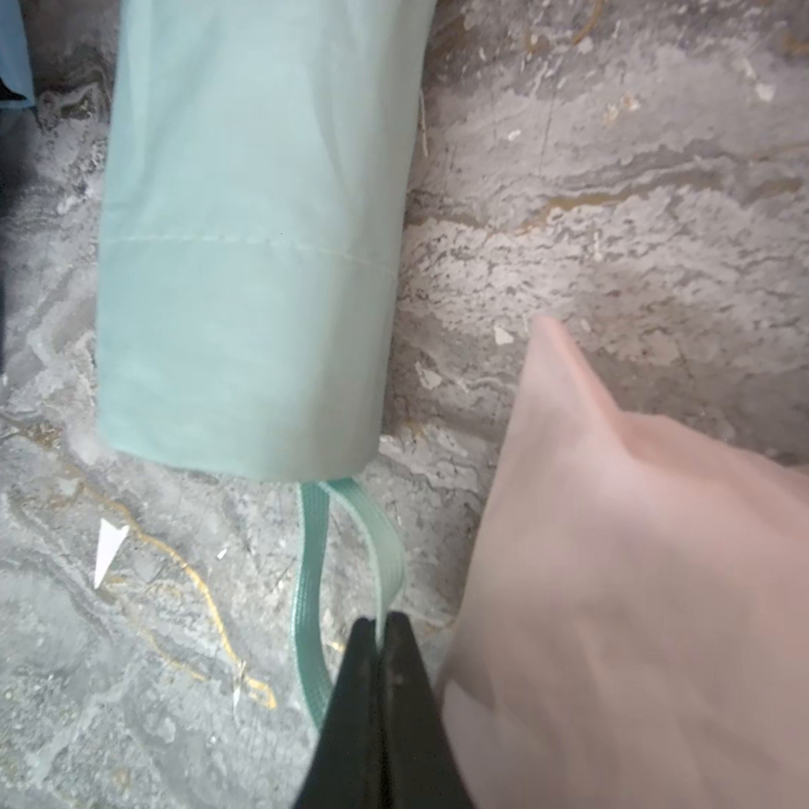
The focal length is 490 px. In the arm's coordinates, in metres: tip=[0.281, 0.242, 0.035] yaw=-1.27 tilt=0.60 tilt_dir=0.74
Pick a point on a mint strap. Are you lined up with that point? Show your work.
Mint strap: pixel (312, 652)
Spot straight below the gripper: (418, 600)
Offset right in the picture ≈ -0.023 m
Offset up in the picture ≈ -0.011 m
Picture right, in the arm's axes = (cos(yaw), sin(yaw)) = (cos(-1.27), sin(-1.27)) = (0.296, -0.955)
Picture up, in the arm's axes = (-sin(yaw), cos(yaw)) = (0.955, 0.296)
Move = offset right · picture right + offset up · picture up = -0.023 · (0.296, -0.955) + (-0.011) · (0.955, 0.296) = (-0.017, 0.019) m
New position = tip + move = (0.281, 0.242) + (-0.017, 0.019) = (0.264, 0.261) m
Distance to move = √((-0.017)² + 0.019²) = 0.025 m
Lined up (within 0.02 m)? 0.025 ≥ 0.02, so no
